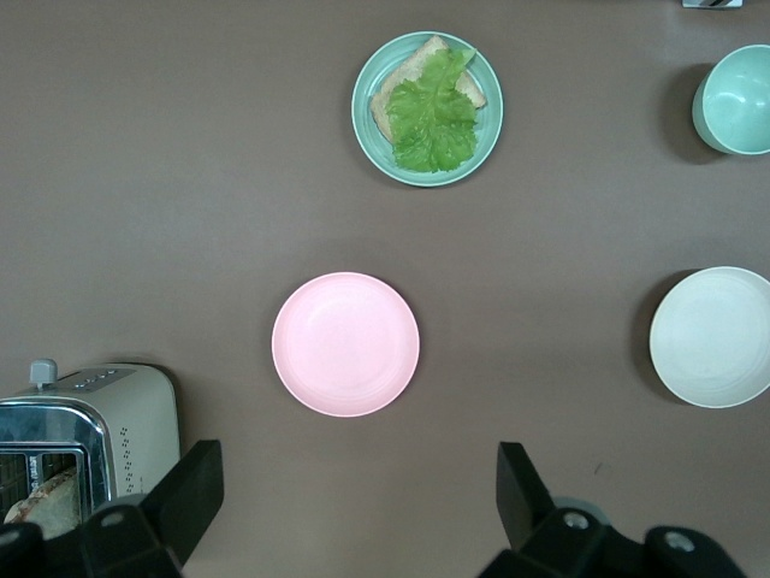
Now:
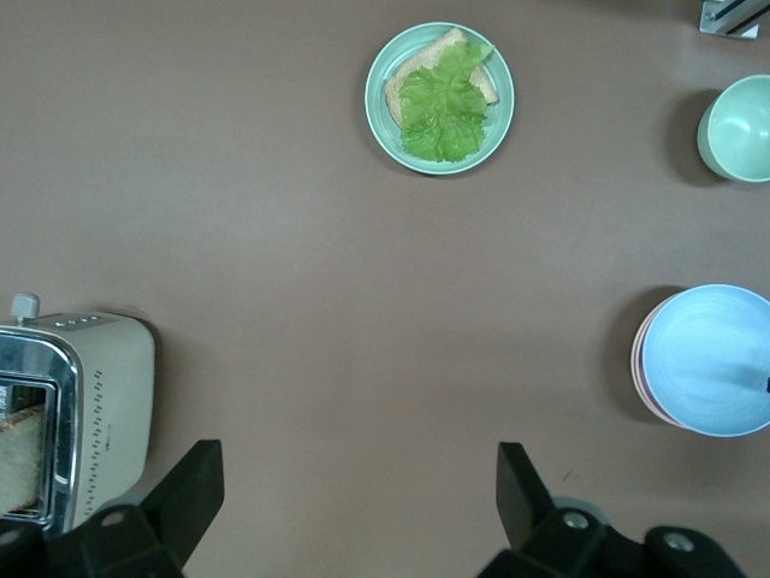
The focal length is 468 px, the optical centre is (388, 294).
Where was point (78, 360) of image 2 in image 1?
[102, 420]
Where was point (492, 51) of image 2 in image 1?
[475, 54]
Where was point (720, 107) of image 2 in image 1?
[713, 82]
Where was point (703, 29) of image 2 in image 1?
[686, 4]
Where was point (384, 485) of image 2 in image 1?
[417, 499]
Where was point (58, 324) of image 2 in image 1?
[77, 386]
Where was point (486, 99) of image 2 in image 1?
[474, 104]
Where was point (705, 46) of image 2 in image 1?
[690, 20]
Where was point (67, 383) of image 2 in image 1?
[95, 446]
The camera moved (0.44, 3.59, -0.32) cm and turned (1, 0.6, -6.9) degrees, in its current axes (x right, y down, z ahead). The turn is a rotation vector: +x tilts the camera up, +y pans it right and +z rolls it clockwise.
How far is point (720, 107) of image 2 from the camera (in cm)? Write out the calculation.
Match in image 1: (713, 82)
Lens distortion: small
With the camera's turn undone = (713, 82) rotated by (-1, -0.6, 6.9) degrees = (726, 133)
Parallax in y = 133 − 107 = 26 px
Pixels from centre = 133 − 294 = -161 px
Depth = (focal length × move down − pixels from centre × move ahead) / parallax = (468 × 3.59 − (-161) × (-0.32)) / 26 = (1680.12 − 51.52) / 26 = 1628.6 / 26 = 62.6 cm
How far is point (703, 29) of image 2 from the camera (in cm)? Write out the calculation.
Match in image 1: (686, 4)
Lens distortion: small
With the camera's turn undone = (686, 4) rotated by (-1, -0.6, 6.9) degrees = (708, 54)
Parallax in y = 54 − 29 = 25 px
Pixels from centre = 54 − 294 = -240 px
Depth = (focal length × move down − pixels from centre × move ahead) / parallax = (468 × 3.59 − (-240) × (-0.32)) / 25 = (1680.12 − 76.8) / 25 = 1603.32 / 25 = 64.1 cm
